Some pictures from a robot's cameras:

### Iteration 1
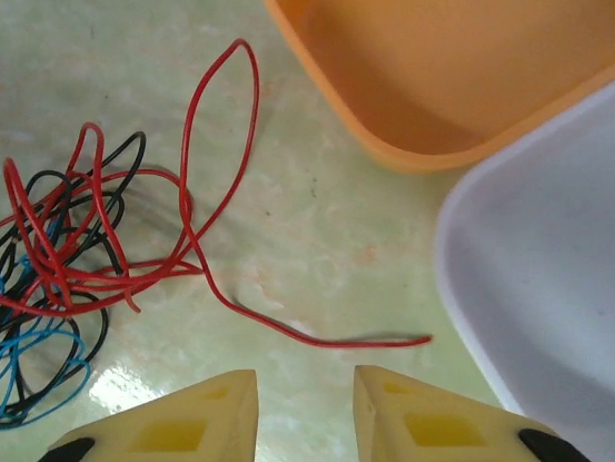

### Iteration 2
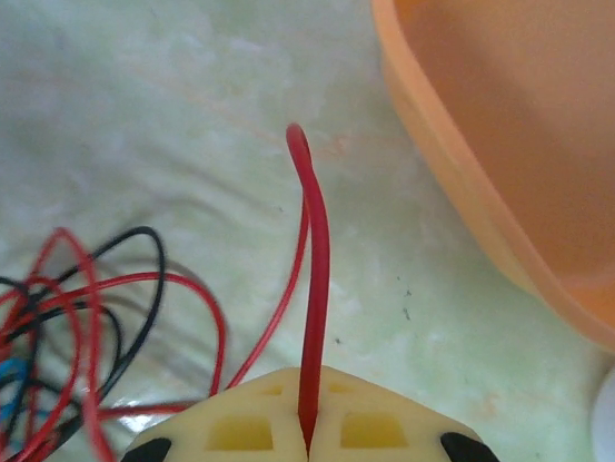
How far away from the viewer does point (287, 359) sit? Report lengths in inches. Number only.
7.1
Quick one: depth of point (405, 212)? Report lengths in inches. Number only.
7.1
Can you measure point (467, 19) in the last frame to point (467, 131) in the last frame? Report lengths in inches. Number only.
1.8
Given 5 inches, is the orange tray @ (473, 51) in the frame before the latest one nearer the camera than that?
no
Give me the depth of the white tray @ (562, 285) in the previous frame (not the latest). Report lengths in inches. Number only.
9.5
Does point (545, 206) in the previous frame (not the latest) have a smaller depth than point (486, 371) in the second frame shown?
no
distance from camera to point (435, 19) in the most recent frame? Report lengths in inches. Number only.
6.8
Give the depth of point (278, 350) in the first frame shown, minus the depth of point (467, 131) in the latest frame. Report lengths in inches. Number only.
3.1
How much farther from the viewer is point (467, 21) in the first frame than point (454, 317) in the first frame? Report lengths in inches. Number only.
3.0
